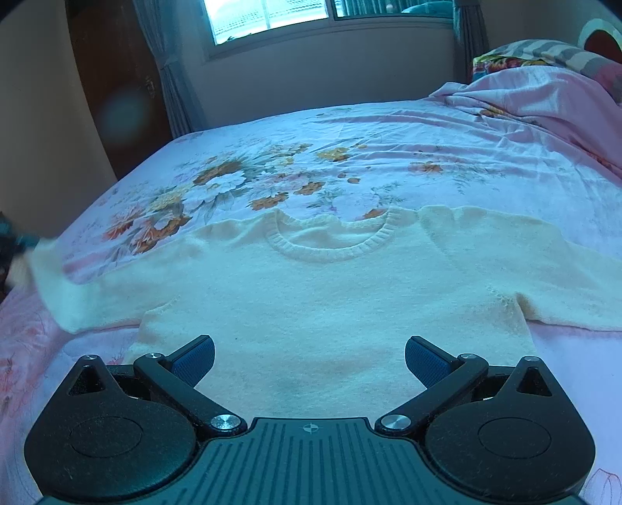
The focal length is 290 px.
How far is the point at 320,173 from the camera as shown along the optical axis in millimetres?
487

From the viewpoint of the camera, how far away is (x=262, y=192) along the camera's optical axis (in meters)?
0.468

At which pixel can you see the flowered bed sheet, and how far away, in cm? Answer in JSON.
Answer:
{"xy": [350, 155], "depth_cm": 53.1}

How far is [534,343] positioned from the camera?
178 mm

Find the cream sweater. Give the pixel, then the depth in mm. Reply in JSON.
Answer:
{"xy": [319, 295], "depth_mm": 266}

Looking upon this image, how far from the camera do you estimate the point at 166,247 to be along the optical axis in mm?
396

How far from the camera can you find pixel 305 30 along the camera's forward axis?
1.328m

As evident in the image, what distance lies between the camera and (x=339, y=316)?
0.243 metres

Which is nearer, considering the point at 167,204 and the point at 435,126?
the point at 167,204

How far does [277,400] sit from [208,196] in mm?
423

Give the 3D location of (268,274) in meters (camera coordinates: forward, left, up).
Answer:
(0.303, 0.044, -0.006)

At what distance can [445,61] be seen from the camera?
128.4 centimetres

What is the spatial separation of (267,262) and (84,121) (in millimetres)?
2716

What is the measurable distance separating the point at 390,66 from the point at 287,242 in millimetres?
1654

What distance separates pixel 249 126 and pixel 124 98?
1.589 meters

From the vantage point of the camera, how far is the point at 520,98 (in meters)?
0.493

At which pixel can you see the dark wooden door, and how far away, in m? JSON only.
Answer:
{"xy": [117, 78], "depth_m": 1.521}

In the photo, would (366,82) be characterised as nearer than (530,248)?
No

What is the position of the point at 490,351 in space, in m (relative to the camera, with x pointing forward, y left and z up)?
(0.185, -0.139, -0.064)

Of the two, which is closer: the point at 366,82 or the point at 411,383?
the point at 411,383
